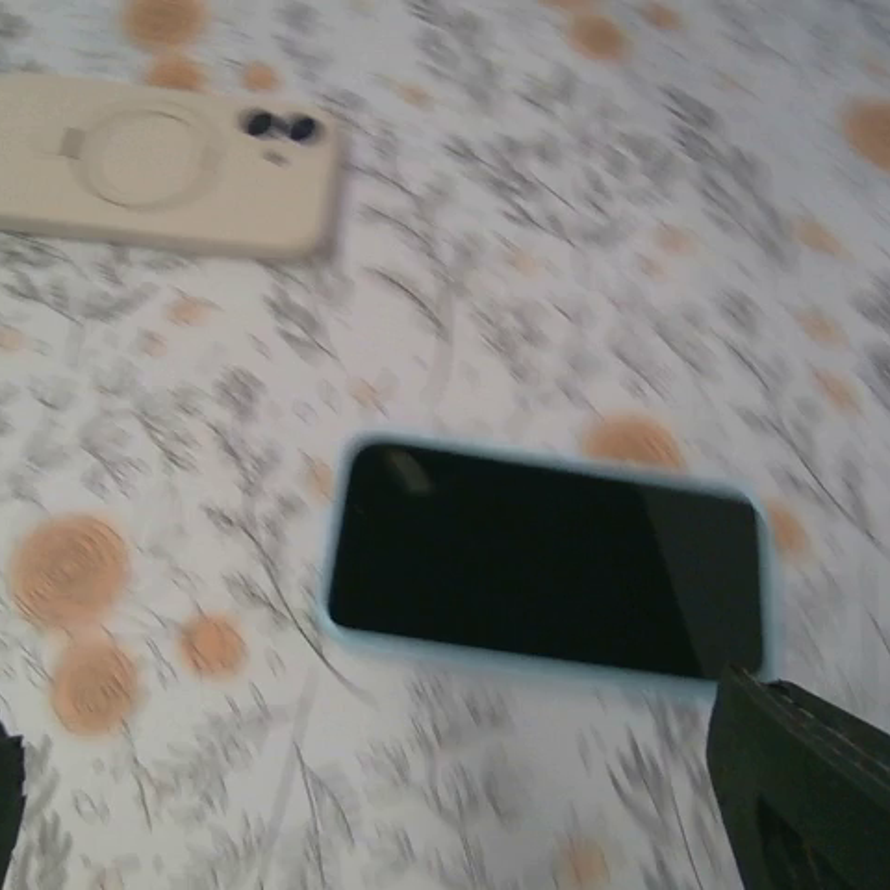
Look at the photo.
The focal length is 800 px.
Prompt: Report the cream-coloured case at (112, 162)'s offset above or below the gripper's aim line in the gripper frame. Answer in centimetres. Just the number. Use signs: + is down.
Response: -4.0

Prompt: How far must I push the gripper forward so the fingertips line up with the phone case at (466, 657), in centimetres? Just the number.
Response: 13.1

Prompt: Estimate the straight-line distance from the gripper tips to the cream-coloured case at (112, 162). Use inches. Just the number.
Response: 11.4

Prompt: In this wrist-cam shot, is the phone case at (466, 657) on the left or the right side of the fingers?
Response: right

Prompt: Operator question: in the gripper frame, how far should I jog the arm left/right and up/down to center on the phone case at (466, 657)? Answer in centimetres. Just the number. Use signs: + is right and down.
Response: 2.7, 9.6

